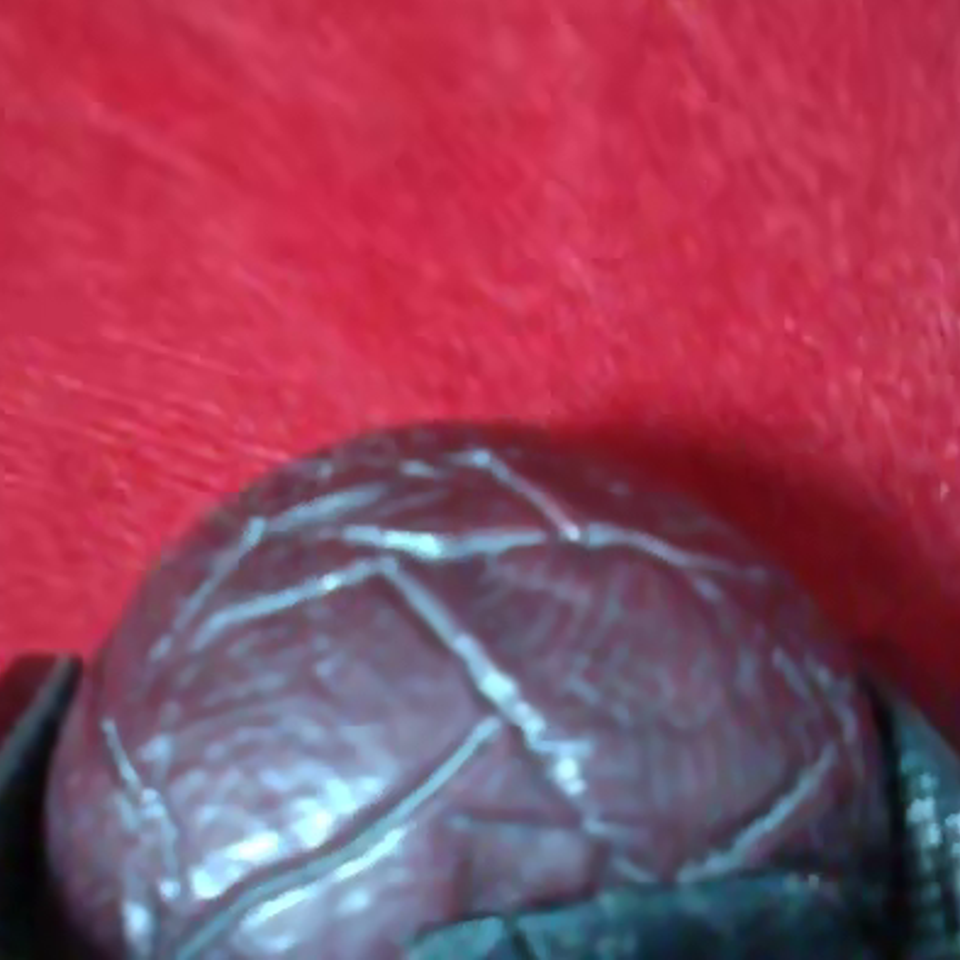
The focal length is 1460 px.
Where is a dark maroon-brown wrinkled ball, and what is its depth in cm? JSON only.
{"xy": [456, 673], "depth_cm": 8.4}
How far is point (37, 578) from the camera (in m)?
0.16
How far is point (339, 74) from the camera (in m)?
0.14
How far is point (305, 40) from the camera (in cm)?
13.6
